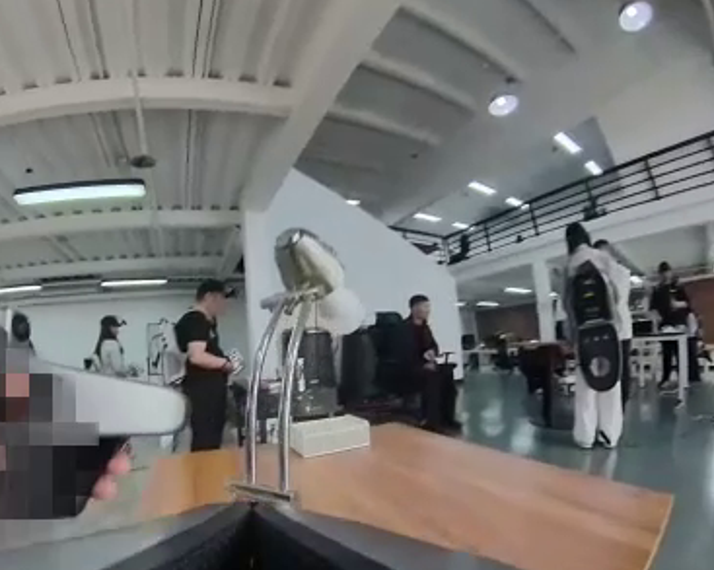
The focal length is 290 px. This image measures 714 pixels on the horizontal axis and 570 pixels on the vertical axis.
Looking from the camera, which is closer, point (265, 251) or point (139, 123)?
point (139, 123)

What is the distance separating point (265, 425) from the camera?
1.484 meters

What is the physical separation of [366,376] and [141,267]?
4012 mm

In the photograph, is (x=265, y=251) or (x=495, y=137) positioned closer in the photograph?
(x=265, y=251)

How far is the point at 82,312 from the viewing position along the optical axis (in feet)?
11.480

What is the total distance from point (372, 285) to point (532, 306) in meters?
4.651

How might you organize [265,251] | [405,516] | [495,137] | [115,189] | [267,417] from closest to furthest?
[405,516] → [267,417] → [115,189] → [265,251] → [495,137]

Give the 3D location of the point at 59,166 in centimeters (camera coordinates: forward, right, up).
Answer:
(180.9, -249.8, 130.5)

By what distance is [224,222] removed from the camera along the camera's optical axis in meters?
3.538

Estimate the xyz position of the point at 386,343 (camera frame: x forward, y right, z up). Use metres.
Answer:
(3.000, 0.305, -0.571)

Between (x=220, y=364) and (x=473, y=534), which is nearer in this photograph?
(x=473, y=534)

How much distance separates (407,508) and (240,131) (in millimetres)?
2749

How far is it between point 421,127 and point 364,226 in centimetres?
417.6

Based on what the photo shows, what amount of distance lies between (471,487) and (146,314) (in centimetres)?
508.6

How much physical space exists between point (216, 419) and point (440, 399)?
6.241 feet

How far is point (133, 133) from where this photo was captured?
6.265 feet

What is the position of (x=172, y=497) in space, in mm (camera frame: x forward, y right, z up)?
(477, -415, -495)

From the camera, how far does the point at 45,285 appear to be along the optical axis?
3244mm

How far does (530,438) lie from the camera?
2242 millimetres

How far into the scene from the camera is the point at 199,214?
3.389 m

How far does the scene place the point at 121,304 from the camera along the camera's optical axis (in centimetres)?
387.7

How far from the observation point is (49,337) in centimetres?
305.9

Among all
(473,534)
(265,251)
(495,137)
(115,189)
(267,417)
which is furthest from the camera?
(495,137)
